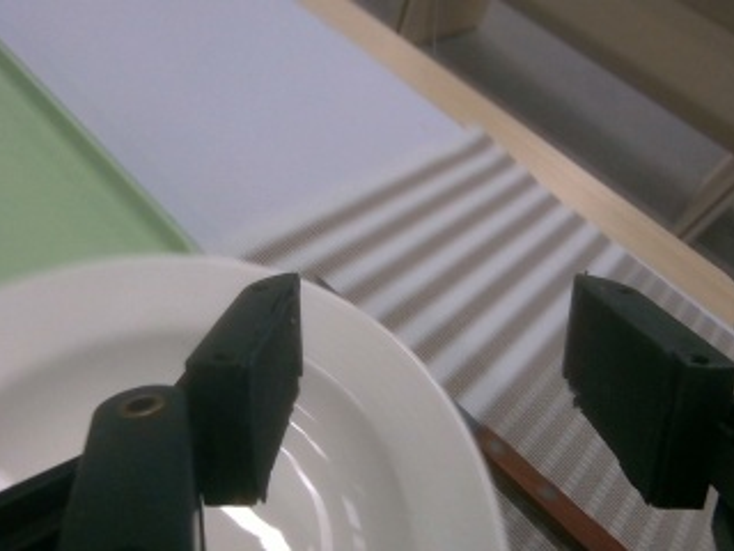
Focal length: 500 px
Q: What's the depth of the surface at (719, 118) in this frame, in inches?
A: 50.1 in
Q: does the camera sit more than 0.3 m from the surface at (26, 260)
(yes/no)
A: no
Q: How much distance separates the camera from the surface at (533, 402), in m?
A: 0.234 m
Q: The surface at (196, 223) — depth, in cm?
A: 25.8 cm
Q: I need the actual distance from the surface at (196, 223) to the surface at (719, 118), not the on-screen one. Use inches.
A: 58.7 in
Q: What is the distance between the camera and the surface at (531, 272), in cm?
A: 29.3 cm
